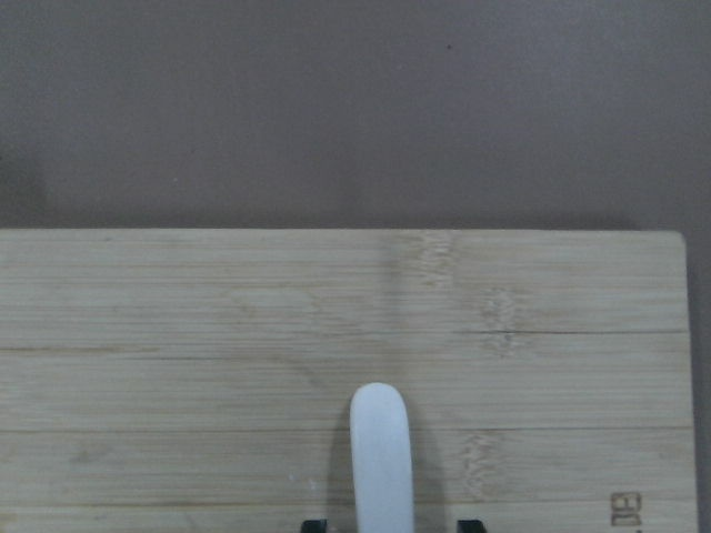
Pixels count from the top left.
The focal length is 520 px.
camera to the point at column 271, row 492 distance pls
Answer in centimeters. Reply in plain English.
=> In camera coordinates, the point at column 271, row 492 has a depth of 16.1 centimeters.
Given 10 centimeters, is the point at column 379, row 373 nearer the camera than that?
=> no
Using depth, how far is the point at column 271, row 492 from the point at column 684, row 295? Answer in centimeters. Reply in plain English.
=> The point at column 684, row 295 lies at a distance from the point at column 271, row 492 of about 14.9 centimeters.
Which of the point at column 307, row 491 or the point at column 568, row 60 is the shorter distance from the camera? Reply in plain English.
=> Between the point at column 307, row 491 and the point at column 568, row 60, the lens is nearest to the point at column 307, row 491.
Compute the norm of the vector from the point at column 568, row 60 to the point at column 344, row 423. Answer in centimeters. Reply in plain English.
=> From the point at column 568, row 60 to the point at column 344, row 423 it is 15.4 centimeters.
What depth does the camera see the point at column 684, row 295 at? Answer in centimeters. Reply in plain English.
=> The point at column 684, row 295 lies at roughly 17.2 centimeters from the camera.
